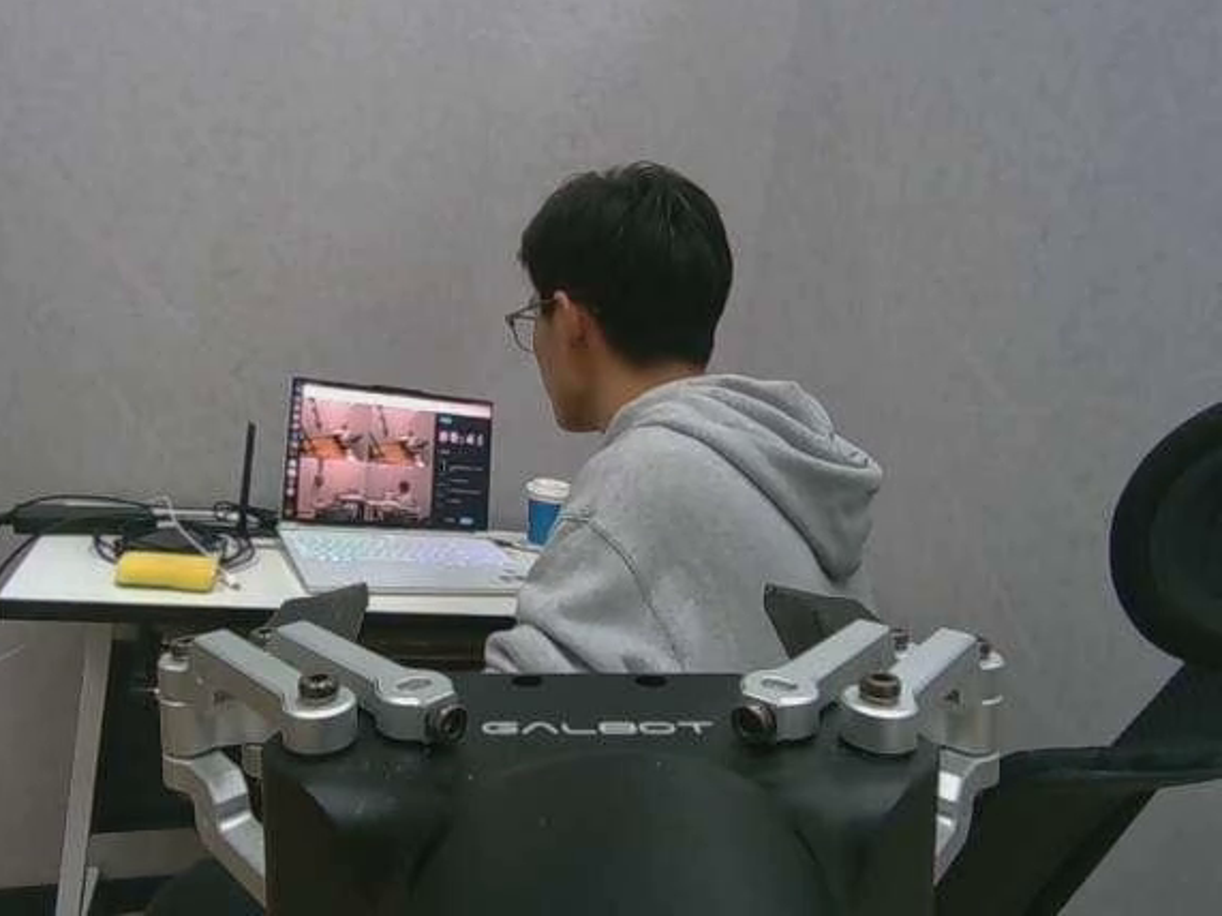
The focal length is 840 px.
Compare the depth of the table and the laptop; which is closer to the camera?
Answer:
table
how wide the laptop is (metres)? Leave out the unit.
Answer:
0.34
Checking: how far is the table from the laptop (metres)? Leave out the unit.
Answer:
0.48
